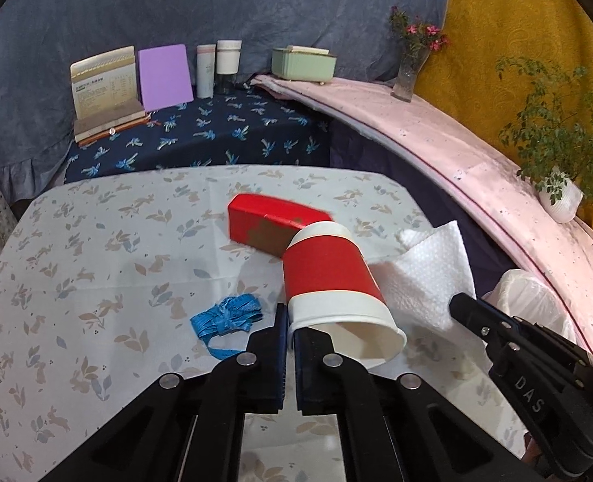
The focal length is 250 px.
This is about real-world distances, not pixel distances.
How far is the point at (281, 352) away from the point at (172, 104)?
About 77.5 centimetres.
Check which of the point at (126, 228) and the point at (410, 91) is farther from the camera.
I'd go with the point at (410, 91).
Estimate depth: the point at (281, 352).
Close to 8.5 centimetres.
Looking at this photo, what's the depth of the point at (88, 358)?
That's 13.6 centimetres.
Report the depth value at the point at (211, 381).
Roughly 6.5 centimetres from the viewpoint.
